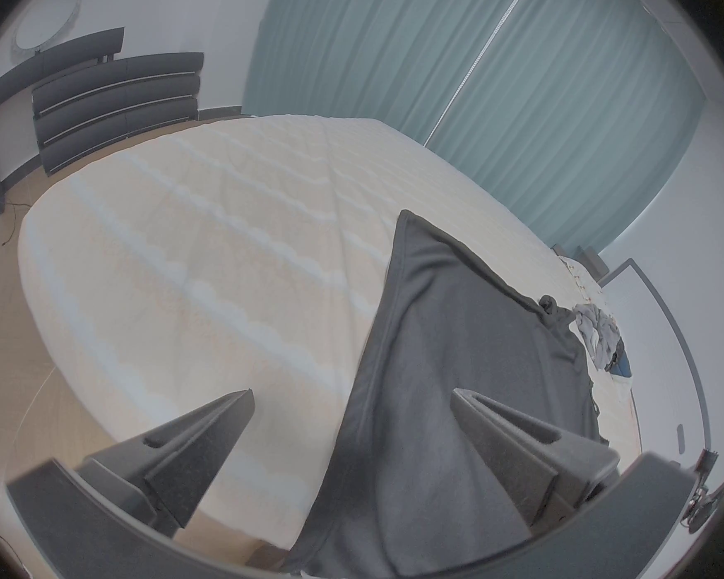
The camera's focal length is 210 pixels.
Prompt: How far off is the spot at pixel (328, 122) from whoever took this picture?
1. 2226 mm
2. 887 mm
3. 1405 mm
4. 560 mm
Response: 4.

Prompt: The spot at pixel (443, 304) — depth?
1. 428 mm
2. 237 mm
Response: 2.

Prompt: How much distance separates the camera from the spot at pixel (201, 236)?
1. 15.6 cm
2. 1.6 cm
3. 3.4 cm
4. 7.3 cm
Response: 1.

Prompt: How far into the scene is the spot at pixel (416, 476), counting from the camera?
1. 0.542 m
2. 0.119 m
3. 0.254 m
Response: 2.

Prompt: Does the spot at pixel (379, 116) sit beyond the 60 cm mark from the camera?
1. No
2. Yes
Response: 2.

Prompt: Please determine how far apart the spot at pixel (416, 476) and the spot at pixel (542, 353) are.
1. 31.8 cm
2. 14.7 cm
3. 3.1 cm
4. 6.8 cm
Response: 1.

